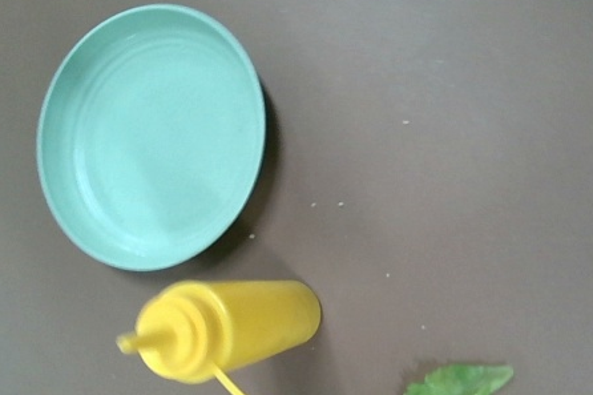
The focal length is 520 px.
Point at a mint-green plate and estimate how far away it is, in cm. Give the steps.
Location: (150, 127)
Endpoints: (150, 5), (150, 269)
Apparent size = 269 - 5 = 264 px
Real size ≈ 19.7 cm
Depth = focal length * real size / apparent size = 520 * 19.7 / 264 = 38.8 cm
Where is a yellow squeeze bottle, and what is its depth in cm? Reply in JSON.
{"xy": [198, 330], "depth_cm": 22.9}
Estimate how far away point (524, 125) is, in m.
0.333
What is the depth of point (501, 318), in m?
0.336
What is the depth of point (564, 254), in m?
0.326
